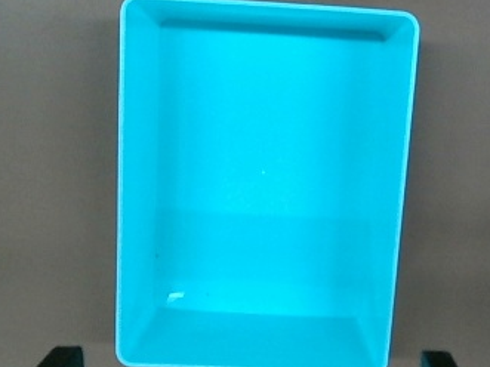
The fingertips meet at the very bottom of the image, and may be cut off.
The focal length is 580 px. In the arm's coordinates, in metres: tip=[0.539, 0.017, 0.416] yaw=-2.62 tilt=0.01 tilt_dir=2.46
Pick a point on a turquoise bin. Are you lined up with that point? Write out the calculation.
Turquoise bin: at (261, 187)
Where the gripper would land: (278, 163)
Error right in the picture ~ -0.018 m
Error up in the picture ~ -0.023 m
Picture right, in the arm's axes = (cos(yaw), sin(yaw)) = (cos(-2.62), sin(-2.62)) = (-0.867, -0.498)
Picture up, in the arm's axes = (-sin(yaw), cos(yaw)) = (0.498, -0.867)
Move = error right * picture right + error up * picture up = -0.018 * (-0.867, -0.498) + (-0.023) * (0.498, -0.867) = (0.004, 0.029) m
Goal = tip + move = (0.539, 0.017) + (0.004, 0.029) = (0.543, 0.046) m
Distance to move = sqrt(0.004**2 + 0.029**2) = 0.029 m
Lined up (within 0.02 m)? 0.029 >= 0.02, so no
